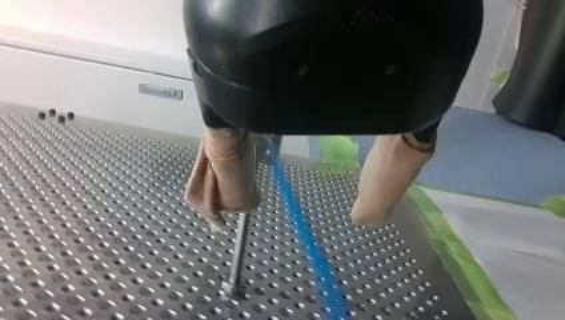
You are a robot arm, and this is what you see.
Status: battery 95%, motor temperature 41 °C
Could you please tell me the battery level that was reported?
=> 95%
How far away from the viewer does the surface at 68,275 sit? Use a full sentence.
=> The surface at 68,275 lies at roughly 29.3 cm from the camera.
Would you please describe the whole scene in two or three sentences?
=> A black gripper with two fingers wrapped in tan material hangs over a grey metal surface covered in rows of holes. A thin metal rod and a blue strip are visible between the fingers, and a few small dark objects sit at the far left. Green tape runs along the right side beside a pale sheet, with a white surface behind.
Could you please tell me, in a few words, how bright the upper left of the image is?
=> Very bright, almost washed out.
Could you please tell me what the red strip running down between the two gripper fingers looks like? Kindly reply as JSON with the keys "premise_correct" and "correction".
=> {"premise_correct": false, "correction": "The strip between the fingers is blue, not red."}
